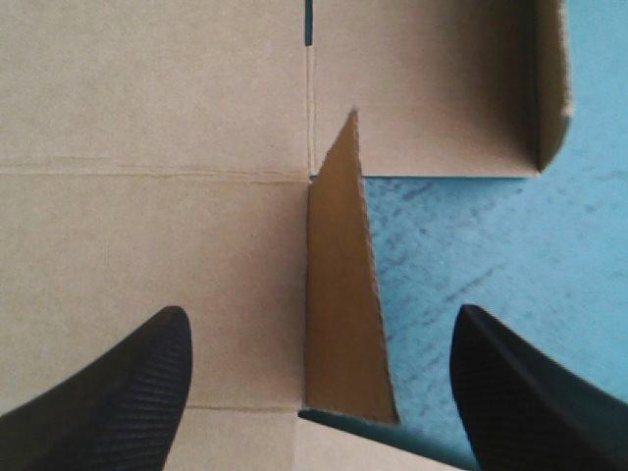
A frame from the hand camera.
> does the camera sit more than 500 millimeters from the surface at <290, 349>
no
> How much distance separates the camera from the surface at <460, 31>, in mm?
232
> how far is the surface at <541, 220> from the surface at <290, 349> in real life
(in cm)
13.0
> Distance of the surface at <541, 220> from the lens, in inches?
9.0
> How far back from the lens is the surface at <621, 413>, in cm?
7.4
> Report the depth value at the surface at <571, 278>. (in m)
0.224
